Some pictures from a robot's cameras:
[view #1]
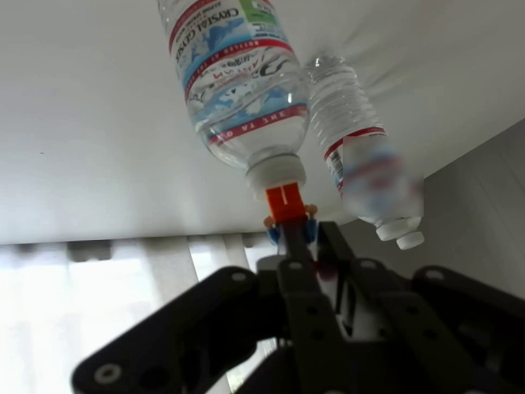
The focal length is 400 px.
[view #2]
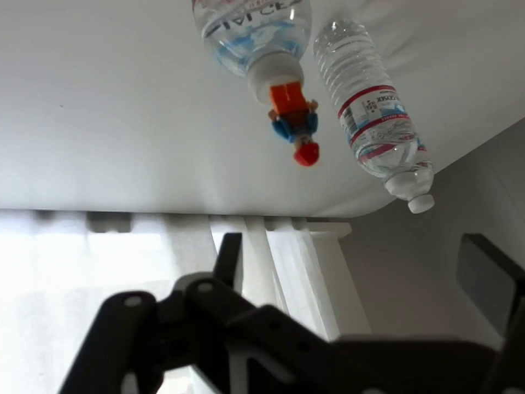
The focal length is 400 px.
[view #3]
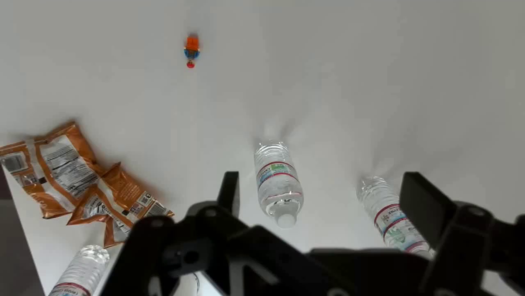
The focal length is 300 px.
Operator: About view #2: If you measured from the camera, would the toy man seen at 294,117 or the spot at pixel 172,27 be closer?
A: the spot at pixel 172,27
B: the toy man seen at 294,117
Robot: B
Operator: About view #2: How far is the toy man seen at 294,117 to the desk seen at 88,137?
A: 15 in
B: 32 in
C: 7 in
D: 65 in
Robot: A
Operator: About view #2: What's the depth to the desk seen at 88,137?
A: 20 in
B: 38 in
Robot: A
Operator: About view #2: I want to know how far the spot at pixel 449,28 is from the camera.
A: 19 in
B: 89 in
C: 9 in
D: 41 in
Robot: A
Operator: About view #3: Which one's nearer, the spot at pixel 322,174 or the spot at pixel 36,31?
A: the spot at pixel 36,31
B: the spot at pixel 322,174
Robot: A
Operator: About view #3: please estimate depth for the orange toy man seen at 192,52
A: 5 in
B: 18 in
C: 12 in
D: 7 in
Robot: B
